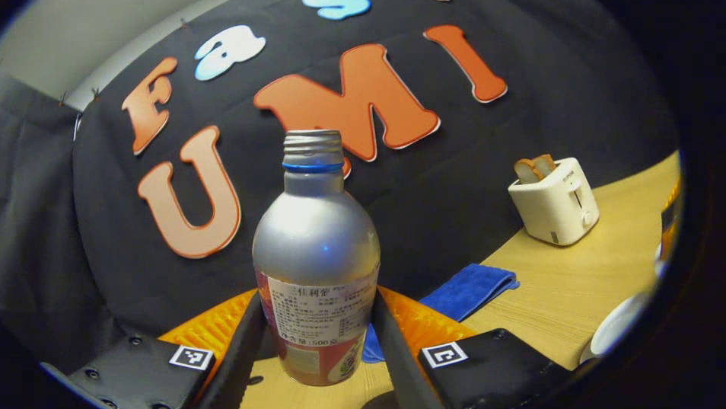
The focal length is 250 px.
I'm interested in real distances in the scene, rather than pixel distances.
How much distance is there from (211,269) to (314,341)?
47.1cm

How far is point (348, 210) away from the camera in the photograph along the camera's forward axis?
103 mm

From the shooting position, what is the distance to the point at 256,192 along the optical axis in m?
0.47

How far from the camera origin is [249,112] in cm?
48.1

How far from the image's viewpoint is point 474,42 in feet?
1.71

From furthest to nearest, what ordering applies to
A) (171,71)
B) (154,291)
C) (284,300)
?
(171,71) > (154,291) > (284,300)

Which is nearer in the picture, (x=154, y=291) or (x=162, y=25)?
(x=154, y=291)

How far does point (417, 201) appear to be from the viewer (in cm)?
52.0

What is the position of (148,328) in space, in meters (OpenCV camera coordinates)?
(-0.525, 0.402, 0.369)

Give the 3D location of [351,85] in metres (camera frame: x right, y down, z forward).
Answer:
(-0.016, -0.304, 0.494)

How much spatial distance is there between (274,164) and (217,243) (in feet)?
0.77

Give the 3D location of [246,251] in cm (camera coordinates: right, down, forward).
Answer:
(-23.9, 11.8, 46.3)

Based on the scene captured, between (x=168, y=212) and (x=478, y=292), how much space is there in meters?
0.71

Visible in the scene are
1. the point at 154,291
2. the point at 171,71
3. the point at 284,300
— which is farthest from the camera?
the point at 171,71

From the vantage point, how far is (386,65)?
50.6 centimetres

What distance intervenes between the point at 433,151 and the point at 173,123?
0.68 metres

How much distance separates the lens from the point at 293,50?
1.661ft

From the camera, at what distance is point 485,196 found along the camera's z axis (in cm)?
54.4

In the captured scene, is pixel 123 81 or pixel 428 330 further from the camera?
pixel 123 81

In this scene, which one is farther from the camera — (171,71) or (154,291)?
(171,71)

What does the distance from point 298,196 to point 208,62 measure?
2.512 ft

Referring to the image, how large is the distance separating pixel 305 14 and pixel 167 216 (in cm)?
79.1

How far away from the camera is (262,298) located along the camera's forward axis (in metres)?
0.11
